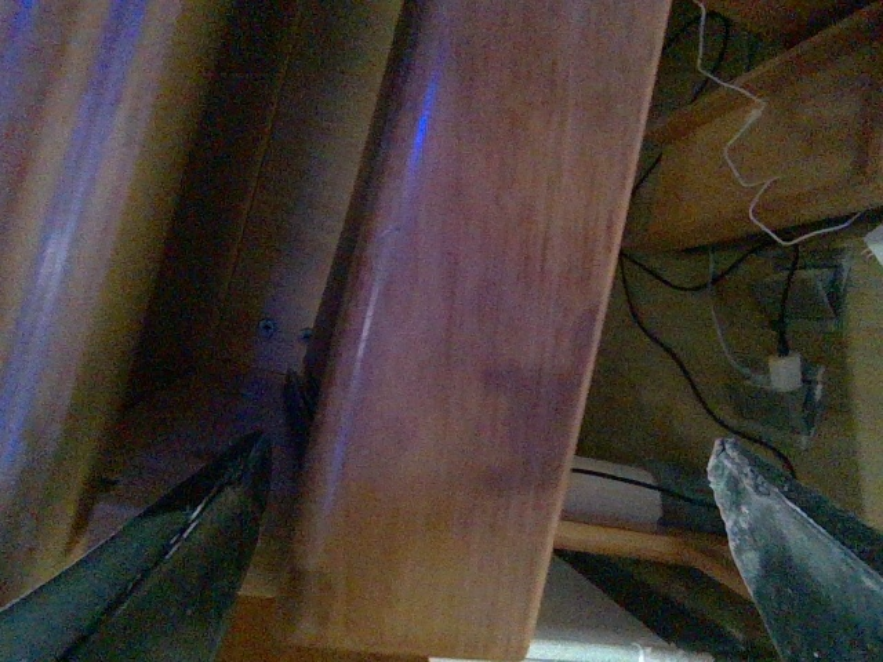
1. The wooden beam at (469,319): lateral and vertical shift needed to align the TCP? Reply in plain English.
In the plane normal to the approach direction, the tool must move to align with the wooden beam at (469,319) by 0.4 cm to the left and 2.6 cm up.
